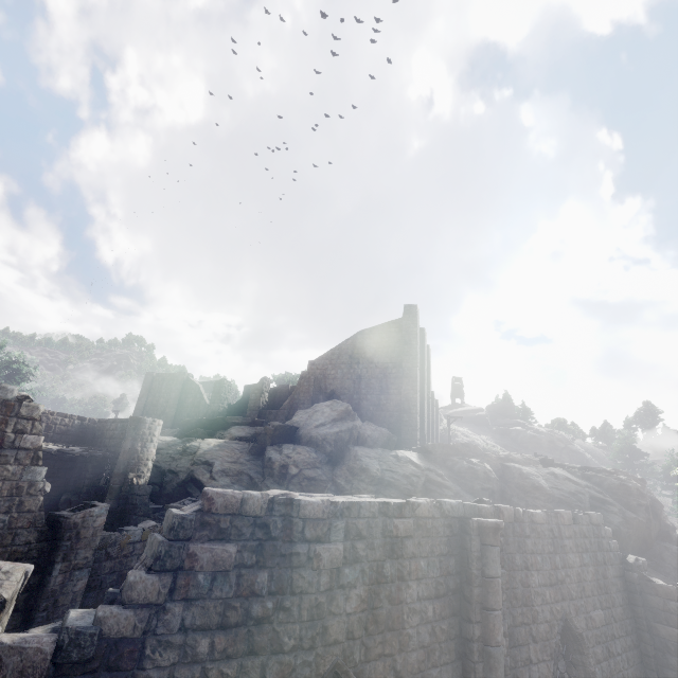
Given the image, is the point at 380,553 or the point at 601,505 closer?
the point at 380,553

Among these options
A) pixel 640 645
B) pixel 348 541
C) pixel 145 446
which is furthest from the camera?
pixel 145 446

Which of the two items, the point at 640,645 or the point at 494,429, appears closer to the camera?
the point at 640,645

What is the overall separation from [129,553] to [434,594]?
12751 mm

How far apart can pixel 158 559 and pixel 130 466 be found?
646 inches

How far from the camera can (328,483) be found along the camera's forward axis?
64.0ft

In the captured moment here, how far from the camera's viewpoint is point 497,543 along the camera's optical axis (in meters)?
8.52

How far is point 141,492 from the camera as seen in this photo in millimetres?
18266

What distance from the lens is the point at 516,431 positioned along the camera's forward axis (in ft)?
242

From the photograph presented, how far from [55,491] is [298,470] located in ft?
46.3

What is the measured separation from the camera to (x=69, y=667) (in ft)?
14.6

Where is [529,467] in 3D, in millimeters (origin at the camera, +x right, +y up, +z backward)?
(12814, -8673, -22844)

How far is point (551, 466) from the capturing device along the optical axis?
25.1 metres

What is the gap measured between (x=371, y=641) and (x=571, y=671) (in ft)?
28.1

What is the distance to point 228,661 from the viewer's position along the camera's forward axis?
17.6 ft

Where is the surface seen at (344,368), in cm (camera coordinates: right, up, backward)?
(54, -268, -3120)

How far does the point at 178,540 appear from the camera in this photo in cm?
542

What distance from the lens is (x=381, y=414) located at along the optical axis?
28.3 meters

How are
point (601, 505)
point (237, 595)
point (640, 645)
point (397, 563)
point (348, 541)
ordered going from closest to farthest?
1. point (237, 595)
2. point (348, 541)
3. point (397, 563)
4. point (640, 645)
5. point (601, 505)

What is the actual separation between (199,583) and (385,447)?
1940cm

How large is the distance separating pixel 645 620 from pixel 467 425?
231 ft

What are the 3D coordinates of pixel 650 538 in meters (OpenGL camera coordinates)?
(20.03, -12.82, -21.77)
